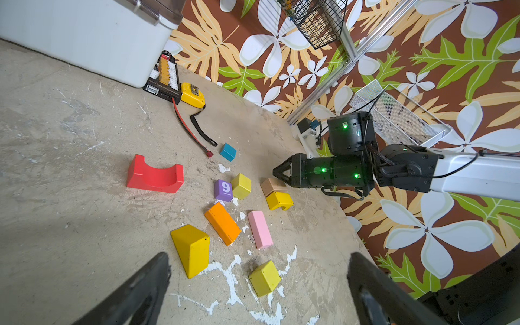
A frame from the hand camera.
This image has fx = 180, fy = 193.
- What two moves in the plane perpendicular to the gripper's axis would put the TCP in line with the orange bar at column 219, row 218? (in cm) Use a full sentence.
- The gripper should go 5.7 cm to the left and 11.1 cm down.
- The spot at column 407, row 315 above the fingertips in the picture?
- No.
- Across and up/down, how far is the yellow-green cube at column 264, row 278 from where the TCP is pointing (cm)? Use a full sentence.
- In the wrist camera view, aligning the jaws with the yellow-green cube at column 264, row 278 takes a move of 1.0 cm to the right and 16.2 cm down.
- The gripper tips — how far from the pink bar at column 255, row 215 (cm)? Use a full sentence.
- The separation between the fingertips and the pink bar at column 255, row 215 measures 24.4 cm.
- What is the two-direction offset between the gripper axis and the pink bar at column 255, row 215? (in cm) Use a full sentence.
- It's 0.3 cm to the left and 14.7 cm down in the gripper's frame.
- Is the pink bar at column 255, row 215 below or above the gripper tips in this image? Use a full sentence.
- The pink bar at column 255, row 215 appears above the gripper tips in the image.
